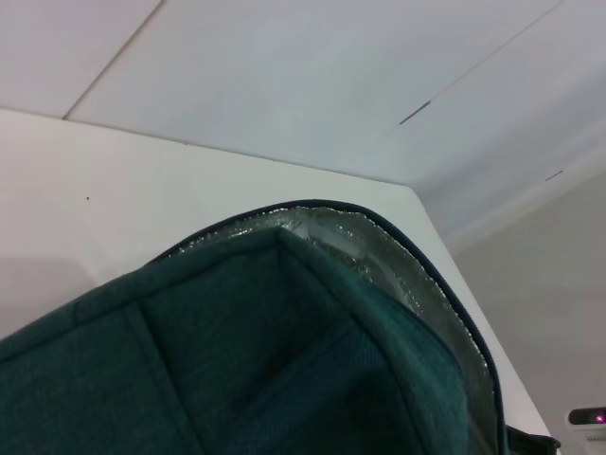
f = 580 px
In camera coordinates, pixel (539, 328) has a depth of 59 in.
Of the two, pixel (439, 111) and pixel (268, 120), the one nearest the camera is pixel (268, 120).
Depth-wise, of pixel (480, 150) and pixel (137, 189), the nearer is pixel (137, 189).
